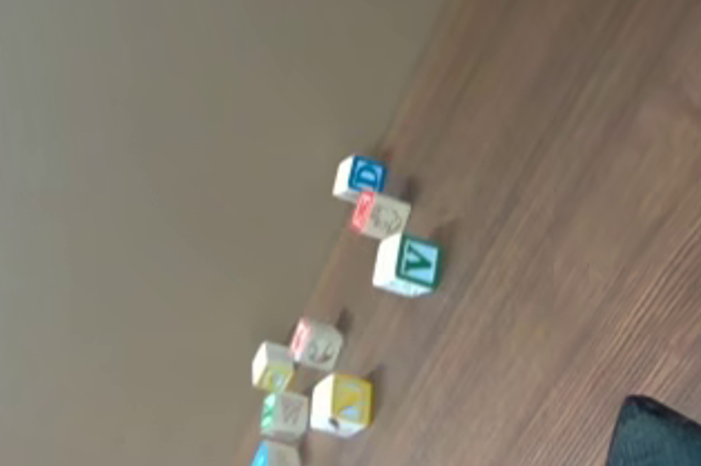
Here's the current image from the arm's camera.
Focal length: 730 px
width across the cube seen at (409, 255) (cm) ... 4.0
